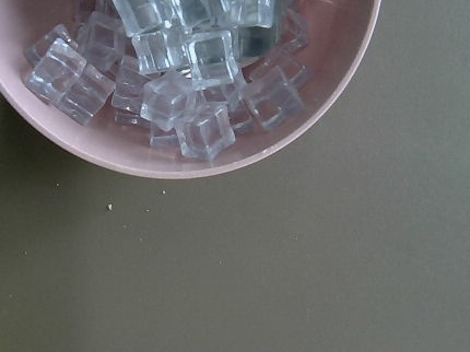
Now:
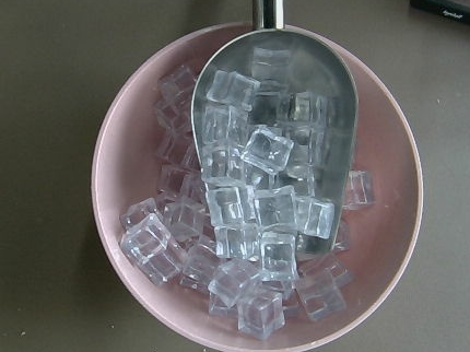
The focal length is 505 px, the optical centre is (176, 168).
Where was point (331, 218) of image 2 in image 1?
[272, 0]
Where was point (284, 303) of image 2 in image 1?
[232, 117]
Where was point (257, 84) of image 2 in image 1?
out of view
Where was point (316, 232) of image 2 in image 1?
[256, 21]
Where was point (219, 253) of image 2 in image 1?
[142, 69]
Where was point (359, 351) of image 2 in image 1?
[335, 165]
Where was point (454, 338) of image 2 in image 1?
[441, 133]
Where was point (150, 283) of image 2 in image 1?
[76, 124]
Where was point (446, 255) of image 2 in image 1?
[426, 41]
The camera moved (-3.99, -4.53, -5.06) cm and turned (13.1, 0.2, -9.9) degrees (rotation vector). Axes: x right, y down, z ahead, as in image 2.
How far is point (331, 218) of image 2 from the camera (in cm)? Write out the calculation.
Match in image 1: (272, 0)
Lens distortion: small
Corrected for the turn = (272, 0) rotated by (-13.1, -0.2, 9.9) degrees = (283, 138)
Shift in y = 138 - 218 = -80 px
Pixels from centre = 138 - 168 = -30 px
Depth = (focal length * move down - pixels from centre * move ahead) / shift = (505 * (-4.53) - (-30) * (-5.06)) / (-80) = (-2287.65 - 151.8) / (-80) = -2439.45 / (-80) = 30.5 cm
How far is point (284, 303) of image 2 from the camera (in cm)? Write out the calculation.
Match in image 1: (232, 117)
Lens distortion: small
Corrected for the turn = (232, 117) rotated by (-13.1, -0.2, 9.9) degrees = (228, 243)
Shift in y = 243 - 303 = -60 px
Pixels from centre = 243 - 168 = 75 px
Depth = (focal length * move down - pixels from centre * move ahead) / shift = (505 * (-4.53) - 75 * (-5.06)) / (-60) = (-2287.65 - (-379.5)) / (-60) = -1908.15 / (-60) = 31.8 cm
